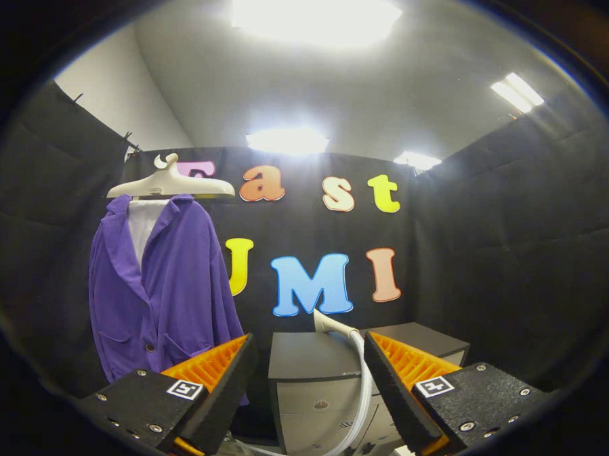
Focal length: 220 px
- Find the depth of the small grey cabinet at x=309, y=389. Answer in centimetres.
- 33.6 centimeters
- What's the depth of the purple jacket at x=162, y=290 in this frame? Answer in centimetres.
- 36.2 centimeters
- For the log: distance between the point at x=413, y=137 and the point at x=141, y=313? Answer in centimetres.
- 373.7 centimeters
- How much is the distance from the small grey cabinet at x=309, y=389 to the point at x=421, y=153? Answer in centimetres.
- 403.2 centimeters
